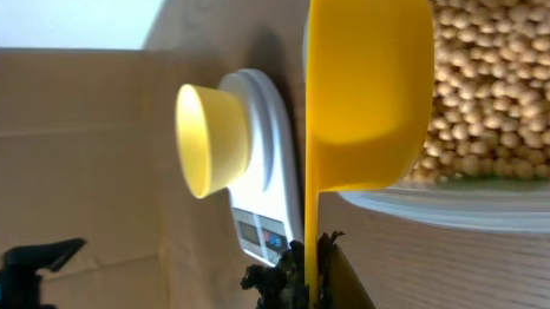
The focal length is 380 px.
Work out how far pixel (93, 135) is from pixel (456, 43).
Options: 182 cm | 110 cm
110 cm
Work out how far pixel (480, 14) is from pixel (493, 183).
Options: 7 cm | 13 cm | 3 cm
7 cm
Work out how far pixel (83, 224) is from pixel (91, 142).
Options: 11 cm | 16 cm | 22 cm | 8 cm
22 cm
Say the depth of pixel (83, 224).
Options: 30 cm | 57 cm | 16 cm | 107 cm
107 cm
